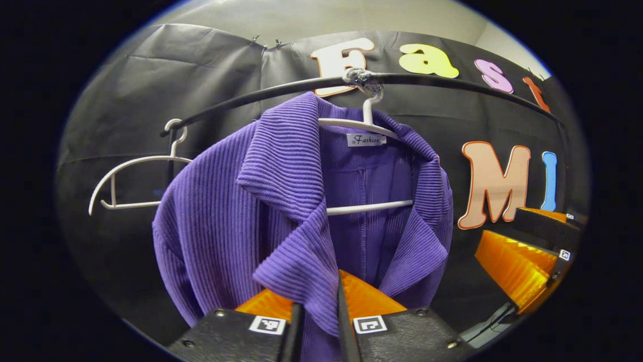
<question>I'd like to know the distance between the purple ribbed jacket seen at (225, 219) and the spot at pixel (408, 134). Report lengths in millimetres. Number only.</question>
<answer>197</answer>
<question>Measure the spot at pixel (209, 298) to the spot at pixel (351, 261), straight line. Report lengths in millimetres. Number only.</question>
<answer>163</answer>
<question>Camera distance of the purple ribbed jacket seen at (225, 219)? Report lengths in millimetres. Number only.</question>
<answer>102</answer>
